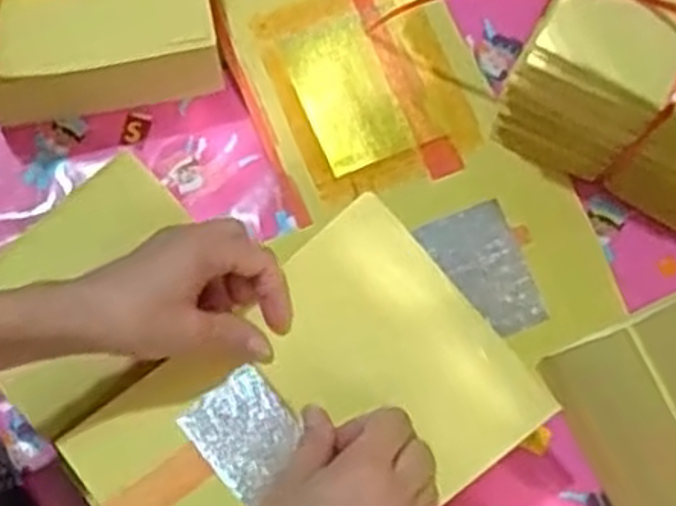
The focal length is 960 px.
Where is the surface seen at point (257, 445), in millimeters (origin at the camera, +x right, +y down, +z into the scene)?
(-46, 110, 538)

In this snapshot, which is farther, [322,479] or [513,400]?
[513,400]

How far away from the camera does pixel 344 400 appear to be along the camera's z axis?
546 millimetres

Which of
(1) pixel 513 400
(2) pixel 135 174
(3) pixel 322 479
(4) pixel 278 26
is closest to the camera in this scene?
(3) pixel 322 479

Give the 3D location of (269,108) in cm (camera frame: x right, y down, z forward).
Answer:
(-4.8, -9.9, 66.2)

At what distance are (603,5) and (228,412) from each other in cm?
31.3

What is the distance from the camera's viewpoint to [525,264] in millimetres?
654

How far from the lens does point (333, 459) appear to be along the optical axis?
1.625 ft

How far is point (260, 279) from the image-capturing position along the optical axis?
53.9 centimetres

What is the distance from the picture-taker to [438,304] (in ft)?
1.790

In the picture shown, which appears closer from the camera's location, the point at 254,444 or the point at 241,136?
the point at 254,444

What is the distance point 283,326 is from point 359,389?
0.056 m

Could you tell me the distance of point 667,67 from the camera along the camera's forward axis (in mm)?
551

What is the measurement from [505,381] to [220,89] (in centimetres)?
28.6

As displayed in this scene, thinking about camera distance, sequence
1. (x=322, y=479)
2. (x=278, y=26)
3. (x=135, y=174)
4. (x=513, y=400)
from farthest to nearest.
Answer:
(x=278, y=26) > (x=135, y=174) > (x=513, y=400) > (x=322, y=479)

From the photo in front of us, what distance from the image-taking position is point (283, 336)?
552mm

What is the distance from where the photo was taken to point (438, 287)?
547 mm

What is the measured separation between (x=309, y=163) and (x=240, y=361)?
0.170 metres

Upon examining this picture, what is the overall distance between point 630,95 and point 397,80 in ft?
0.590

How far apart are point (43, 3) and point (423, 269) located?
28.9cm

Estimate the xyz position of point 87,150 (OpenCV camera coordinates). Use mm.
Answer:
(-174, -71, 654)

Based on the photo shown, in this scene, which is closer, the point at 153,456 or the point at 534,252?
the point at 153,456

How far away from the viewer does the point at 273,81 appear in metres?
0.665
